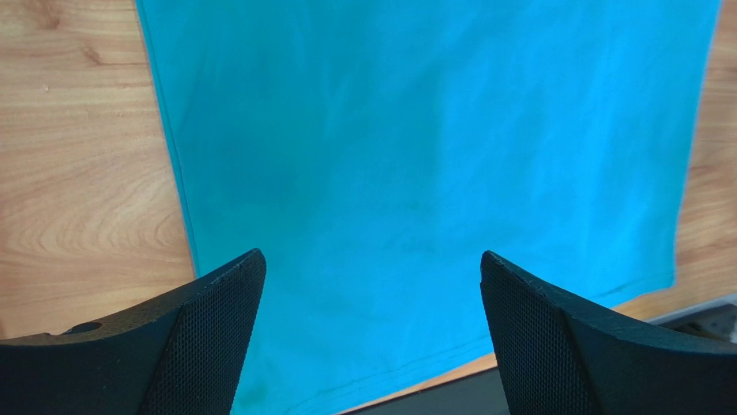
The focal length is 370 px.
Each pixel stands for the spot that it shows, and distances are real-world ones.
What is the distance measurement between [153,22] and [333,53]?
9.2 cm

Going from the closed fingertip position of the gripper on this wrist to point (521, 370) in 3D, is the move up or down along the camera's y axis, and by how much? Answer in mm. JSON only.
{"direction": "down", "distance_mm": 27}

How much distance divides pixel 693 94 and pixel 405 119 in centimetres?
29.3

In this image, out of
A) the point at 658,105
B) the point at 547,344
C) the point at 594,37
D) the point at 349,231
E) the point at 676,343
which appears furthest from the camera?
the point at 658,105

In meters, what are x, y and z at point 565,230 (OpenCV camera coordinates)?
(0.168, 0.017, 0.325)

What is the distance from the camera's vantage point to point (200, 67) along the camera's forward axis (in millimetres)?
196

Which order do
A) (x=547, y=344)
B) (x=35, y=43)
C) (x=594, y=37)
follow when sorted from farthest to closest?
(x=594, y=37)
(x=35, y=43)
(x=547, y=344)

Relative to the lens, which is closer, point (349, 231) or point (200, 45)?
point (200, 45)

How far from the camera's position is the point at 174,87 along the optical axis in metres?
0.194

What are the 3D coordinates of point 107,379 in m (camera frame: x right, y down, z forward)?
(-0.044, 0.028, 0.061)

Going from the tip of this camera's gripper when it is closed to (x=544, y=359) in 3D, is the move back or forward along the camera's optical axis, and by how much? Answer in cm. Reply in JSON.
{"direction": "back", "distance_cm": 5.7}

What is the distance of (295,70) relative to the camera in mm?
213

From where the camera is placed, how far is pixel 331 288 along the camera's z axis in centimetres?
25.9

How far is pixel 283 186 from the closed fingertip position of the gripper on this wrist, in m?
0.102

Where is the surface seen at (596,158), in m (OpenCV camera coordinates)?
(0.190, -0.045, 0.316)

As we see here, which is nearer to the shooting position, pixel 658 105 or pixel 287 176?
pixel 287 176

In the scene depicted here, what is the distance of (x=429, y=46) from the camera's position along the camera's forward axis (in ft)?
0.781

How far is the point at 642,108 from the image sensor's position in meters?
0.320

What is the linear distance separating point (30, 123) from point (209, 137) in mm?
79

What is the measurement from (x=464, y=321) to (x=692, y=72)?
0.302 meters

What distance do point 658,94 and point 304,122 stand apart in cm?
31.2

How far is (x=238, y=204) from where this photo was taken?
0.222 m

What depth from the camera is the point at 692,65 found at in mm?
329

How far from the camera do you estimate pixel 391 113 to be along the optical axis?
241mm

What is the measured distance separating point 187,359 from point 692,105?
1.464ft

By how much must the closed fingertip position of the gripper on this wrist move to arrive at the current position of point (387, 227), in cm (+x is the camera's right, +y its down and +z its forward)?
(1.0, -0.7, 11.3)

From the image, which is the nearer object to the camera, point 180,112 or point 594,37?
point 180,112
